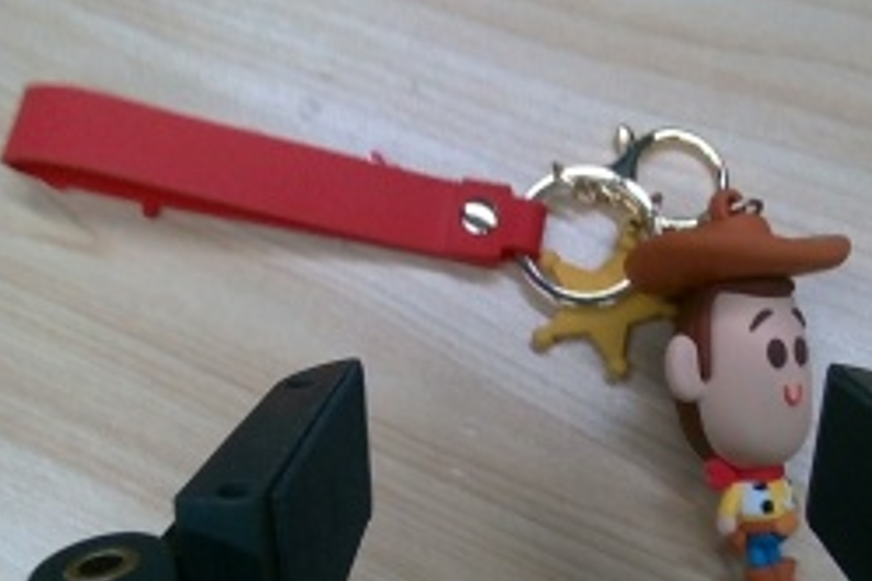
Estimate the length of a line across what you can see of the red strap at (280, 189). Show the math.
Physical size: about 10.5 cm
Edge pixels: (16, 129), (539, 249)
Size in pixels = sqrt((539 - 16)^2 + (249 - 129)^2) = 537 px
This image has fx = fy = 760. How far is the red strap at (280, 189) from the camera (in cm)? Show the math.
Distance = focal length * physical size / size in pixels = 760 * 10.5 / 537 = 14.9 cm
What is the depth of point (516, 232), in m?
0.153
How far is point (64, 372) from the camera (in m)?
0.150
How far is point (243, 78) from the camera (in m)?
0.167
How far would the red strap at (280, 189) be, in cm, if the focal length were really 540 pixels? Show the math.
Distance = focal length * physical size / size in pixels = 540 * 10.5 / 537 = 10.6 cm
